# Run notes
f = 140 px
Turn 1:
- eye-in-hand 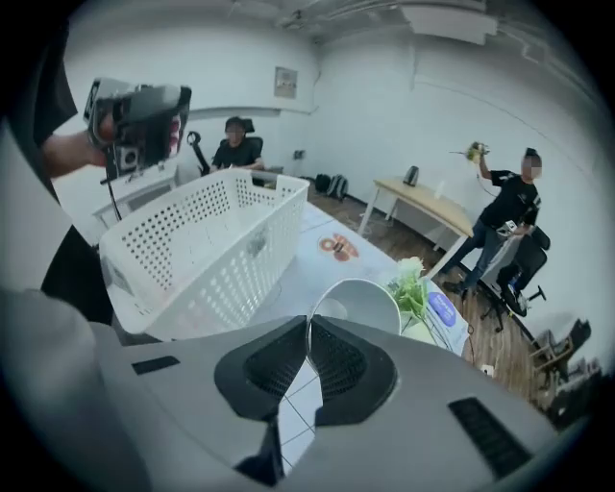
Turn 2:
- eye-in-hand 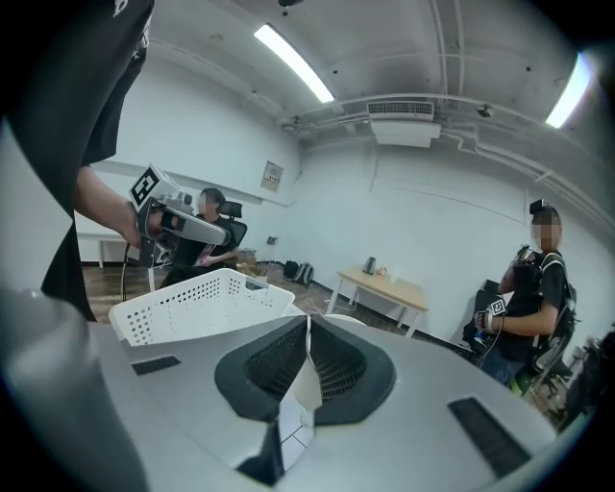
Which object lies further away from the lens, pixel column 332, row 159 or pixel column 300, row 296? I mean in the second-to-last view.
Pixel column 332, row 159.
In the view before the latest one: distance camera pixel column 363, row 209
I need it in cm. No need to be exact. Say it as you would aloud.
Two hundred thirty-seven centimetres.
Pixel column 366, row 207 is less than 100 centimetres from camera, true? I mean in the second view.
No.
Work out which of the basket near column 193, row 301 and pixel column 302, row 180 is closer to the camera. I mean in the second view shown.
The basket near column 193, row 301.
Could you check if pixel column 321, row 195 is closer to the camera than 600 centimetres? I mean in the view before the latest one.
Yes.
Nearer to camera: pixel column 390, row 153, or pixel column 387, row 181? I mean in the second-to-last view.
Pixel column 387, row 181.
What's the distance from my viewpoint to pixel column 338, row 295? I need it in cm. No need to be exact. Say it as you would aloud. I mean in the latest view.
Two hundred sixty centimetres.
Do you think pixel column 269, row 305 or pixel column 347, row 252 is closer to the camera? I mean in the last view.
Pixel column 269, row 305.
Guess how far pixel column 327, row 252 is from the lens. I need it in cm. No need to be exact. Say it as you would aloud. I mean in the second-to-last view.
Forty-five centimetres.
